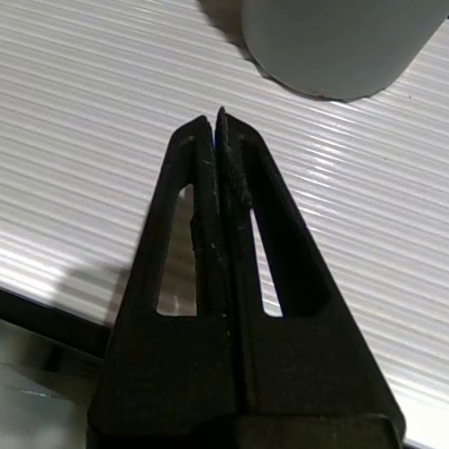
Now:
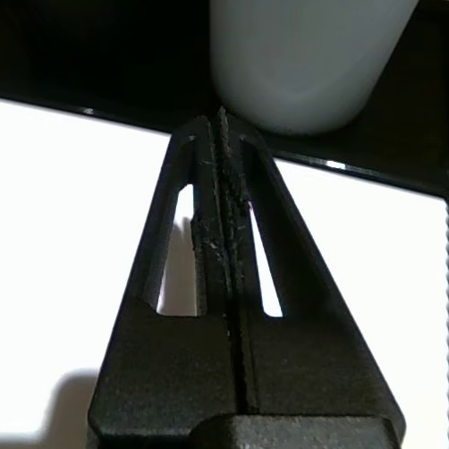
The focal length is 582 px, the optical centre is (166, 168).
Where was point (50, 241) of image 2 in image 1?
[186, 56]
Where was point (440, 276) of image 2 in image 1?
out of view
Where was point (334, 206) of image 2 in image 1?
[439, 44]
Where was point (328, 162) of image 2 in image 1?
hidden
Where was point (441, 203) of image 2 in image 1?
out of view
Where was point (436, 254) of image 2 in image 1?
out of view
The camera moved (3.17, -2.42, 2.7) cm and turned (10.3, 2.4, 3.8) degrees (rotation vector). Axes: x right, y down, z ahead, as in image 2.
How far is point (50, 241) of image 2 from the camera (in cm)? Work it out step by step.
In image 1: (186, 56)
Lens distortion: small
Corrected for the turn = (186, 56) rotated by (-10.3, -2.4, -3.8) degrees = (158, 162)
Parallax in x = 158 - 50 = 108 px
Pixels from centre = 158 - 166 = -8 px
Depth = (focal length * move right - pixels from centre * move ahead) / parallax = (582 * 3.17 - (-8) * 2.7) / 108 = (1844.94 - (-21.6)) / 108 = 1866.54 / 108 = 17.3 cm
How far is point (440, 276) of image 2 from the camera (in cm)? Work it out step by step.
In image 1: out of view, so can't triangulate
Depth ~ 17.1 cm
